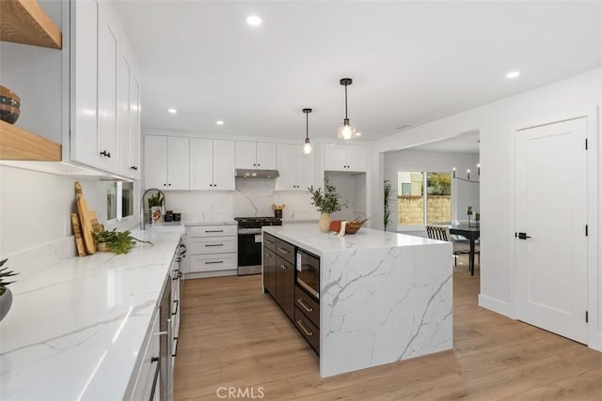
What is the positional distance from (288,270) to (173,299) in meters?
1.15

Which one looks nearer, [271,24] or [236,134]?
[271,24]

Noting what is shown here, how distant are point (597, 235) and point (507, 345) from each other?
122 cm

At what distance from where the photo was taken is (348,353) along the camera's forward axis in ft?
7.38

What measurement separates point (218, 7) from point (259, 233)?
380 cm

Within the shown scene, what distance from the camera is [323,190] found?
598 centimetres

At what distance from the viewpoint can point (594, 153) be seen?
8.72ft

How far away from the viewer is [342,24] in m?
2.00

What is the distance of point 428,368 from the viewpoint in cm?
230

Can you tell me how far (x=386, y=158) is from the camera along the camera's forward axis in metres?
6.82

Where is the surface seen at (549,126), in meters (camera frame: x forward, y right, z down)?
(3.01, 2.43, -0.73)

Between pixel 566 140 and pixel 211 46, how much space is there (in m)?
3.26

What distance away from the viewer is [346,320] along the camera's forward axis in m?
2.23

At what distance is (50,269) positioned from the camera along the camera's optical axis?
5.13 ft

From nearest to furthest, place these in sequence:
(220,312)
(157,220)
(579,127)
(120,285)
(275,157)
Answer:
1. (120,285)
2. (579,127)
3. (220,312)
4. (157,220)
5. (275,157)

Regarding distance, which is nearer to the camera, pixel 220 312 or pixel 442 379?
pixel 442 379

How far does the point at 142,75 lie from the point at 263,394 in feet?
9.23

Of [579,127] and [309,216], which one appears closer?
[579,127]

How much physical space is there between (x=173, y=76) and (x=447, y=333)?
330 cm

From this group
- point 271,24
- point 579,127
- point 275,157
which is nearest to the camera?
point 271,24

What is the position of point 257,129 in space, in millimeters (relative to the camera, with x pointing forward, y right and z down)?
(4957, -703, -1149)

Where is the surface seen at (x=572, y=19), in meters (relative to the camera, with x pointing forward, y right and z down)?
(1.95, 1.72, -1.15)

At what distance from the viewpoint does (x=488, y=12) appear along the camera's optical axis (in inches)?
73.7
